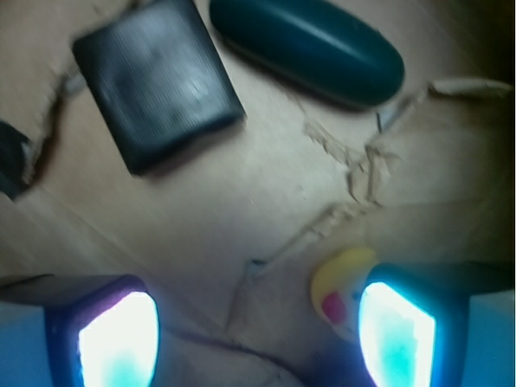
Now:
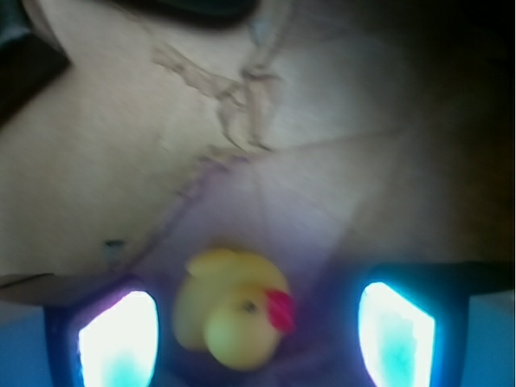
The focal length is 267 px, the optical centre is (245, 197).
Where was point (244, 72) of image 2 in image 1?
[368, 147]
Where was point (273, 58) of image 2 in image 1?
[393, 141]
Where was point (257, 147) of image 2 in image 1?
[372, 203]
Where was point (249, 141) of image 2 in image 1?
[366, 198]
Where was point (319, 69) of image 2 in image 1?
[424, 151]
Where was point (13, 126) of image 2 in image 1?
[191, 166]
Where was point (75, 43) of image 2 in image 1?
[247, 111]
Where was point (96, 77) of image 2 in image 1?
[259, 139]
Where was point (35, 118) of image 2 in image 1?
[209, 163]
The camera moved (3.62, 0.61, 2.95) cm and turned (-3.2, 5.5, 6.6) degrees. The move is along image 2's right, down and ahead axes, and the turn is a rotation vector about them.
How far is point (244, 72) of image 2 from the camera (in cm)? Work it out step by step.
Match in image 1: (368, 147)
Lens distortion: small
With the camera's turn undone = (368, 147) rotated by (3.2, -5.5, -6.6) degrees = (332, 121)
Shift in x = 332 - 244 = 88 px
Pixels from centre = 332 - 245 = 87 px
Depth = (focal length * move right - pixels from centre * move ahead) / shift = (267 * 3.62 - 87 * 2.95) / 88 = (966.54 - 256.65) / 88 = 709.89 / 88 = 8.1 cm
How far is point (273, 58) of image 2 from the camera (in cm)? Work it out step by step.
Match in image 1: (393, 141)
Lens distortion: small
With the camera's turn undone = (393, 141) rotated by (3.2, -5.5, -6.6) degrees = (355, 113)
Shift in x = 355 - 273 = 82 px
Pixels from centre = 355 - 245 = 110 px
Depth = (focal length * move right - pixels from centre * move ahead) / shift = (267 * 3.62 - 110 * 2.95) / 82 = (966.54 - 324.5) / 82 = 642.04 / 82 = 7.8 cm
